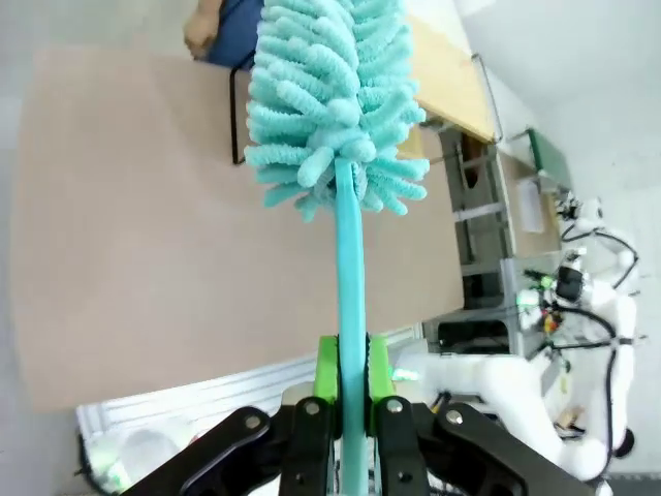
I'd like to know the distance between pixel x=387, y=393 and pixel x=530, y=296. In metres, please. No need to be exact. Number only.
2.23
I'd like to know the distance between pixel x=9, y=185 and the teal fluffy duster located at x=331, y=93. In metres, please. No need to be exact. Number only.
0.55
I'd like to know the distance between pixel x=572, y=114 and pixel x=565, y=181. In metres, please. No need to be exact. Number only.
1.23
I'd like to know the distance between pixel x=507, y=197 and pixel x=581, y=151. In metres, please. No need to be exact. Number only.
1.92
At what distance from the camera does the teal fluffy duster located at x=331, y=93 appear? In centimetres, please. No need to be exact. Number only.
13
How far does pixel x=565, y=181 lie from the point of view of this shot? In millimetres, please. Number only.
2352
